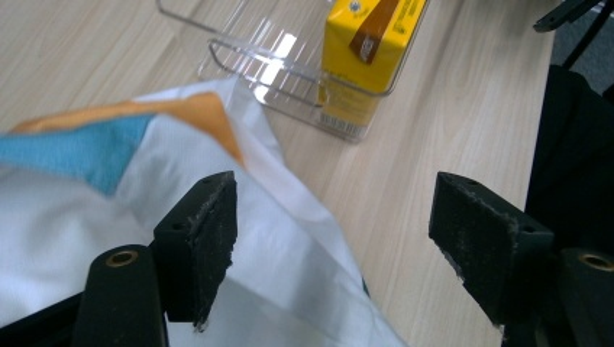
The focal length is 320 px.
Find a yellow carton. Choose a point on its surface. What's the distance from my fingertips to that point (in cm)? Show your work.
Where the fingertips would meet: pixel (333, 194), depth ≈ 11.4 cm
Yellow carton: pixel (371, 25), depth ≈ 14.8 cm
Forward = object depth - fingertip depth = 14.8 - 11.4 = 3.4 cm
Right of the fingertips ≈ 2.1 cm
Down from the fingertips ≈ -7.8 cm
Total distance = sqrt(forward^2 + right^2 + down^2) = sqrt(3.4^2 + 2.1^2 + (-7.8)^2) = 8.8 cm
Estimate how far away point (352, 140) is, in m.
0.25
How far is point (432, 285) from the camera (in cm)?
22.4
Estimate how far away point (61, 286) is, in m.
0.14
